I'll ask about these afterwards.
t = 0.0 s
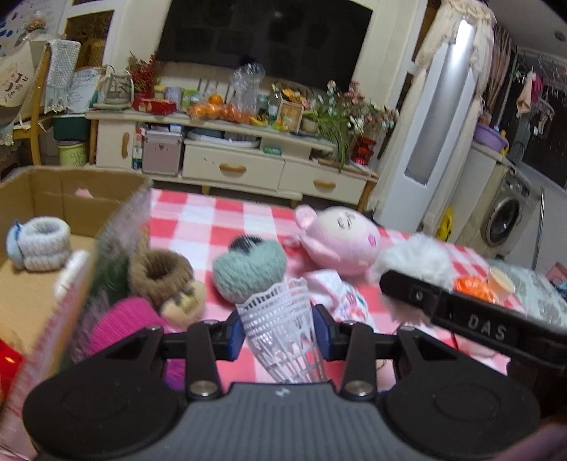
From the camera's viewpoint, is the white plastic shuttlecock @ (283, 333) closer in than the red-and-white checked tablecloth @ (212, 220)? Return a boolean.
true
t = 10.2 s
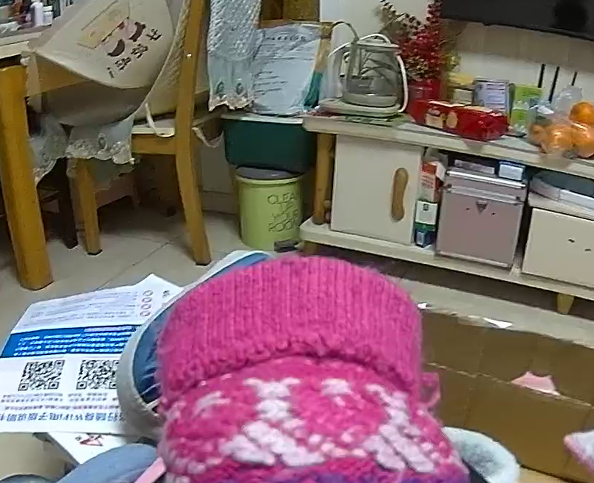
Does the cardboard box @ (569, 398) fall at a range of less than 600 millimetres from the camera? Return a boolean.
true
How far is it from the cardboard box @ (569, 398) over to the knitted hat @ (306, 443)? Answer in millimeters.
249 millimetres
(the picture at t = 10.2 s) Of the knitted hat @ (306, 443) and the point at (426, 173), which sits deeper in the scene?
the point at (426, 173)
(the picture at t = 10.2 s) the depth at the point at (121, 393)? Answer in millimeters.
453 millimetres
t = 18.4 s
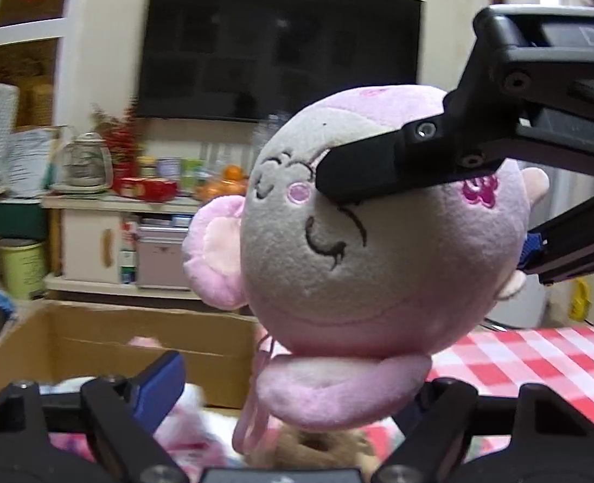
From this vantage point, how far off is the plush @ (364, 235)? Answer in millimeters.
118 millimetres
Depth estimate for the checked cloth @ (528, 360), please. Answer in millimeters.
496 millimetres
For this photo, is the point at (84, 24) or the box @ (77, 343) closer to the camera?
the box @ (77, 343)
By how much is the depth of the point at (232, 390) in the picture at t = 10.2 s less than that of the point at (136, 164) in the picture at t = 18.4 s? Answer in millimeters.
1353 millimetres
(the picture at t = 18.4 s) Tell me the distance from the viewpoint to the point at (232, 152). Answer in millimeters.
1597 millimetres
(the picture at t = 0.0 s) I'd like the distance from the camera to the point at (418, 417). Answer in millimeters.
45 millimetres
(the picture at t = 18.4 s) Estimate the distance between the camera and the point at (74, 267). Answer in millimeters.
1329 millimetres
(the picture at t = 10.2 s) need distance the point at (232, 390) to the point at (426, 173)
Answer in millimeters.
1305 millimetres
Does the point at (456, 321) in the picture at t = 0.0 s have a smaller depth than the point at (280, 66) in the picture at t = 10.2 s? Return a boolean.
true
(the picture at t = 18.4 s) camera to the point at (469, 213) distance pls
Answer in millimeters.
111 millimetres
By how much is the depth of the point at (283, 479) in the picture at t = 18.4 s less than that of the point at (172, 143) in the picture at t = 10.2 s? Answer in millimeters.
1395 millimetres
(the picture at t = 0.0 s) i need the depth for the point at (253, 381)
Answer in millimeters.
210 millimetres
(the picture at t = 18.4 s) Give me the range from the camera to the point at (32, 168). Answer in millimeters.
1368 millimetres
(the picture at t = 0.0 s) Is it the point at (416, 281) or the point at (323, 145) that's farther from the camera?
the point at (323, 145)
